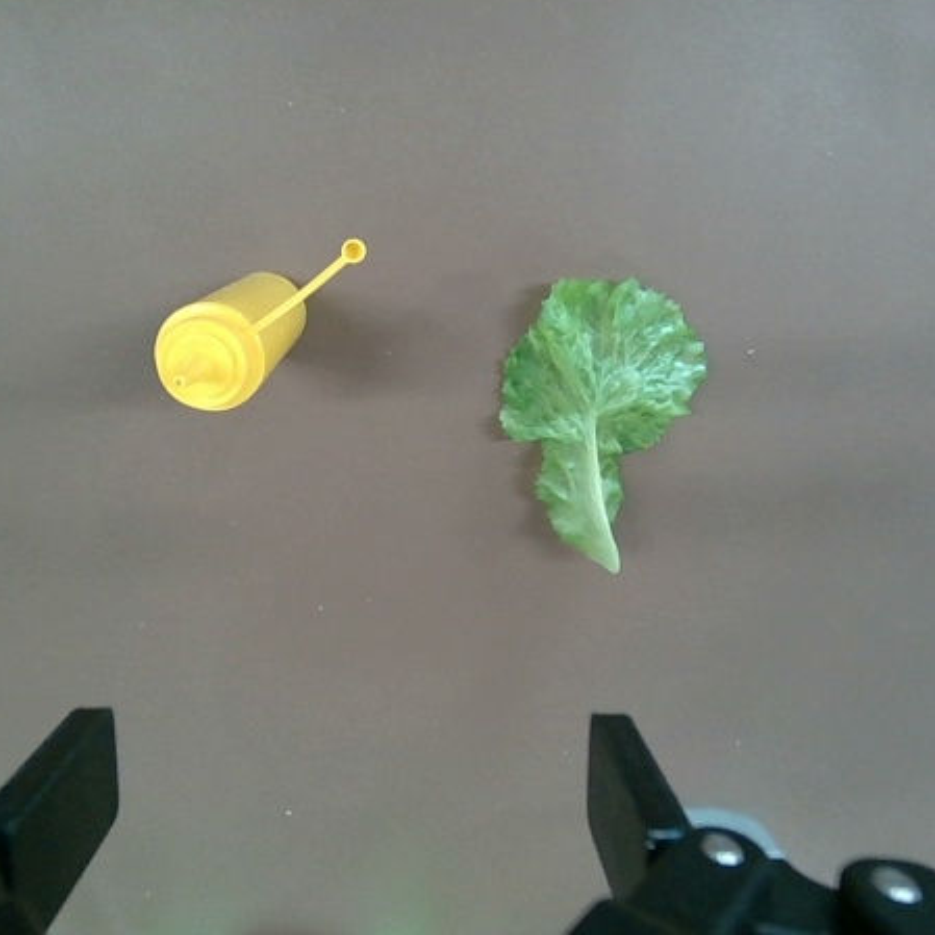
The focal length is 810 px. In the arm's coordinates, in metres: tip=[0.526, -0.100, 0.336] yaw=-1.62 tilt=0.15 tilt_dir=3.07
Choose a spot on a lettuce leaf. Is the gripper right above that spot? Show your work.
Lettuce leaf: pixel (596, 405)
Spot straight below the gripper: (391, 388)
Gap right in the image ≈ 0.118 m
Gap up in the image ≈ -0.006 m
Image right, in the arm's axes = (cos(yaw), sin(yaw)) = (cos(-1.62), sin(-1.62)) = (-0.049, -0.999)
Image up, in the arm's axes = (-sin(yaw), cos(yaw)) = (0.999, -0.049)
Move = gap right × image right + gap up × image up = 0.118 × (-0.049, -0.999) + (-0.006) × (0.999, -0.049) = (-0.012, -0.118) m
New position = tip + move = (0.526, -0.100) + (-0.012, -0.118) = (0.514, -0.218) m
Distance to move = √((-0.012)² + (-0.118)²) = 0.119 m
Lined up (within 0.02 m)? 0.119 ≥ 0.02, so no
